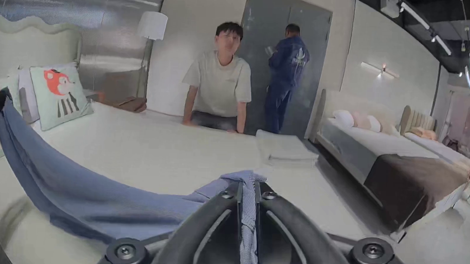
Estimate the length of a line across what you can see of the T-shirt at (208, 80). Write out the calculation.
True span ≈ 49.0 cm
Edges: (185, 75), (250, 91)
Apparent span = sqrt((250 - 185)^2 + (91 - 75)^2) = 67 px
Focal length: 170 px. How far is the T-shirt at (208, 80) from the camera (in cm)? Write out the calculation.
Distance from the camera = focal length * true span / apparent span = 170 * 49.0 / 67 = 124.3 cm
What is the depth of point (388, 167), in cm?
107.9
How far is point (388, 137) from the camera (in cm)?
204.9
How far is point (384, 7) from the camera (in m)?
2.219
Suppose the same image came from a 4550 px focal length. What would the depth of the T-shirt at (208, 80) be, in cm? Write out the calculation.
Distance from the camera = focal length * true span / apparent span = 4550 * 49.0 / 67 = 3327.6 cm
